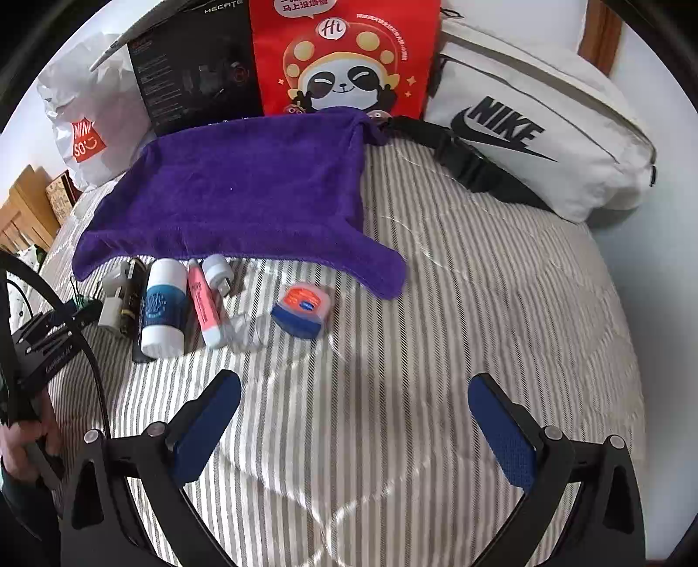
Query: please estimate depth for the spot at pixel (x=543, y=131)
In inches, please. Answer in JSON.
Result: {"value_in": 8.0}
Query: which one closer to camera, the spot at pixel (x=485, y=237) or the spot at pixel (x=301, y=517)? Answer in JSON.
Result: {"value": "spot at pixel (x=301, y=517)"}
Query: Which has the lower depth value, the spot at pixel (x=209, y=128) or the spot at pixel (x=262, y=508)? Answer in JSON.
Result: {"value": "spot at pixel (x=262, y=508)"}
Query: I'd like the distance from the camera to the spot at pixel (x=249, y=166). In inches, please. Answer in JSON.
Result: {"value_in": 10.9}
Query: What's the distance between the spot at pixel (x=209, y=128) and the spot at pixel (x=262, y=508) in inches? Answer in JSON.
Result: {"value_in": 17.1}
